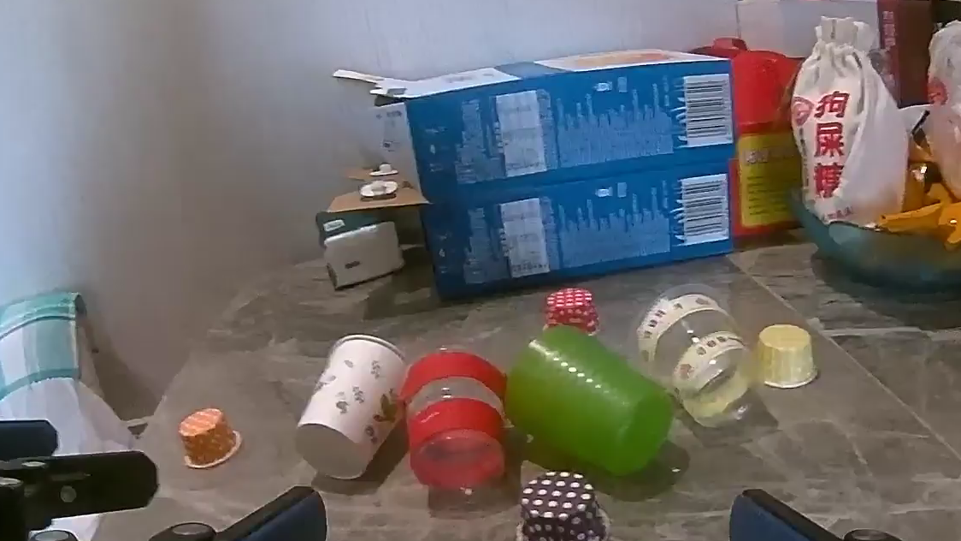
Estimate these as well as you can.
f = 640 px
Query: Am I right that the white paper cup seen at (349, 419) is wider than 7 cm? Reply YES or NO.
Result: NO
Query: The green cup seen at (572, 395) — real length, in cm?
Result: 9.6
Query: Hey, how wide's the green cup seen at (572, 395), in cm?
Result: 6.4
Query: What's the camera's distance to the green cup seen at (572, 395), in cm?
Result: 35.5
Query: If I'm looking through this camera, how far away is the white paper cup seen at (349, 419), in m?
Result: 0.382
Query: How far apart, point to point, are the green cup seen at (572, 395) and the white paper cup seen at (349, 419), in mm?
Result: 139
